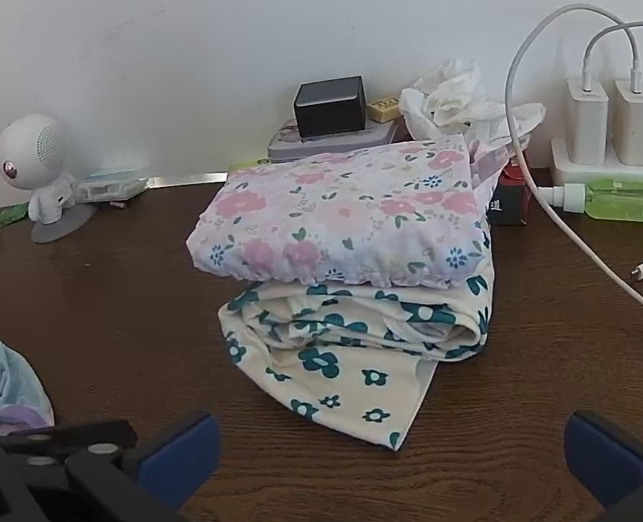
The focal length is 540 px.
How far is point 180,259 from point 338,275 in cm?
22.3

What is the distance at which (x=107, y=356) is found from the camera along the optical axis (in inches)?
14.48

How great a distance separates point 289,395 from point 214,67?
1.134 feet

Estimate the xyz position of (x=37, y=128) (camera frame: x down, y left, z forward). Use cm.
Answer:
(-13.9, 30.0, 50.1)

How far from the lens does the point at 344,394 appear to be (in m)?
0.289

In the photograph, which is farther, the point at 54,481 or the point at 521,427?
the point at 521,427

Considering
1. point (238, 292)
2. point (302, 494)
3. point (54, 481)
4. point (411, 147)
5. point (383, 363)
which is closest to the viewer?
point (54, 481)

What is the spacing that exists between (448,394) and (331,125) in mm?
246

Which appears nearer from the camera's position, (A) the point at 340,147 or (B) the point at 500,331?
(B) the point at 500,331

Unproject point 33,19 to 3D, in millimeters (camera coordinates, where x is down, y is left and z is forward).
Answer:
(-273, 336, 512)

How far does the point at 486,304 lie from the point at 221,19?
359 millimetres

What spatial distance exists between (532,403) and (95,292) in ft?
1.175

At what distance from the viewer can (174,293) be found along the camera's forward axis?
412 mm

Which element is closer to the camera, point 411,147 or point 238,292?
point 411,147

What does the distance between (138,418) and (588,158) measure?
375mm

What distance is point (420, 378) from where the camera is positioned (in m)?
0.284

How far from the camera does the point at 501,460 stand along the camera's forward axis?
23.8 cm

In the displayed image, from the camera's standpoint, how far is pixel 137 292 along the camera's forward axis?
16.77 inches

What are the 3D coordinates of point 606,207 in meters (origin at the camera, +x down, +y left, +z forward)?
(-0.042, -0.212, 0.365)

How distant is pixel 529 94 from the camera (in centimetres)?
42.3

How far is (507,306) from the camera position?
1.063 ft

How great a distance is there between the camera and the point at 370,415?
0.273 meters

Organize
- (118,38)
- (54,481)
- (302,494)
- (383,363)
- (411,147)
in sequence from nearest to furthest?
(54,481) < (302,494) < (383,363) < (411,147) < (118,38)
